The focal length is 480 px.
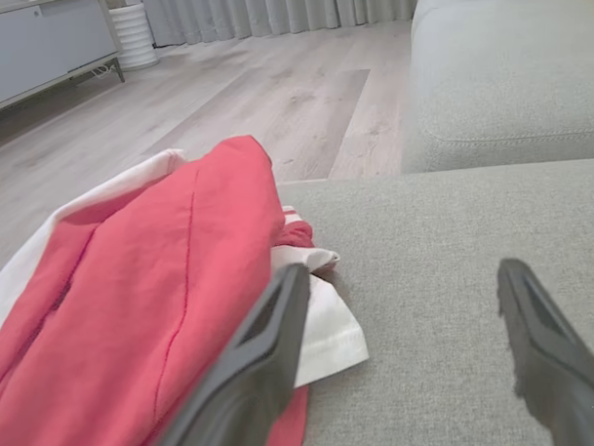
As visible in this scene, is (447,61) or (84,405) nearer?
(84,405)

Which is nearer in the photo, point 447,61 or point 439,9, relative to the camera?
point 447,61

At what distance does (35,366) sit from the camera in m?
0.204

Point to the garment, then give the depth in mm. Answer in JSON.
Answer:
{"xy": [118, 331], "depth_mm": 214}

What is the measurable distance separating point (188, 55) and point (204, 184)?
11.535 ft

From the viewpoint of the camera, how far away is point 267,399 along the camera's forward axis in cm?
8.2

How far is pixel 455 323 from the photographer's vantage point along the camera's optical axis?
24.8cm

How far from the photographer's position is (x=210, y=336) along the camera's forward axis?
206mm

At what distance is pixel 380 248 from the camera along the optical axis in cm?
33.1

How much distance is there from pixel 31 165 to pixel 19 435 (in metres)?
1.965

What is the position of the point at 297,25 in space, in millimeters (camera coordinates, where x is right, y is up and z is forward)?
(10, 1487, 3699)

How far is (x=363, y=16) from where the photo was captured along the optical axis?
354.5cm

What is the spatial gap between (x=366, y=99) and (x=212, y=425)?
1.941m

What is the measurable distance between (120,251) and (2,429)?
0.081 meters

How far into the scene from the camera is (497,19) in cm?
102.1

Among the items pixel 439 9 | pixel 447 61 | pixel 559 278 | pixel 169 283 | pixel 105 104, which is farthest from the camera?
pixel 105 104

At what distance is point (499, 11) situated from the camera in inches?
43.49

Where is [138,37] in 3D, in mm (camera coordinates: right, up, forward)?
(-972, 1163, 3264)
